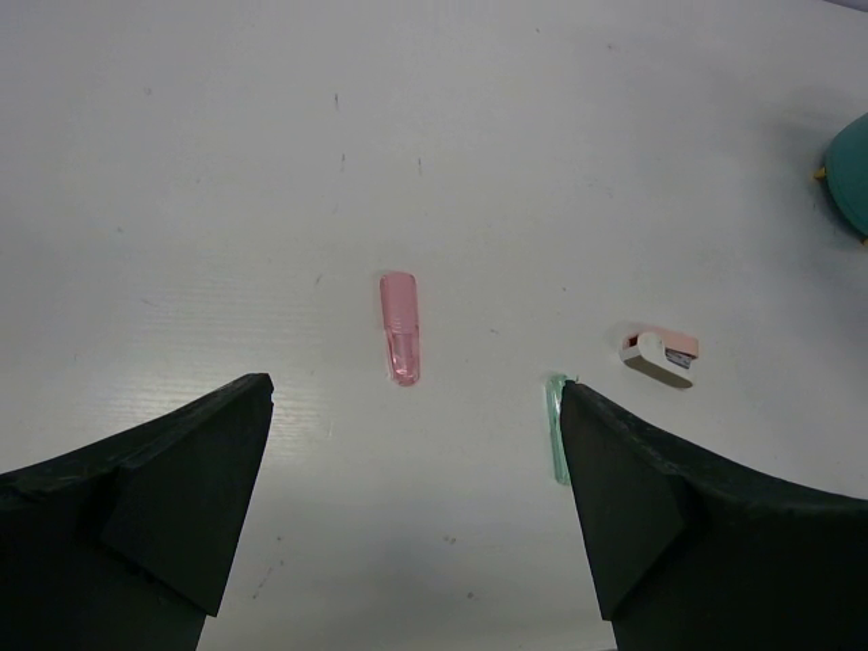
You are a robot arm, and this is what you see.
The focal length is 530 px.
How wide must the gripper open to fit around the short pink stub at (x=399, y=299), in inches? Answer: About 1.0 inches.
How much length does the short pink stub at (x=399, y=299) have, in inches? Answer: About 3.4 inches.
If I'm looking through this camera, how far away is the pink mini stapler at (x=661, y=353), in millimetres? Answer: About 434 millimetres.
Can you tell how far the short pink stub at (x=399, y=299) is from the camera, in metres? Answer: About 0.401 metres.
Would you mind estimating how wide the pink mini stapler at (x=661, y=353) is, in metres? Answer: About 0.040 metres.
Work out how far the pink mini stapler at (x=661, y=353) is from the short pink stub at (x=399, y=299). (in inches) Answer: About 8.6 inches.
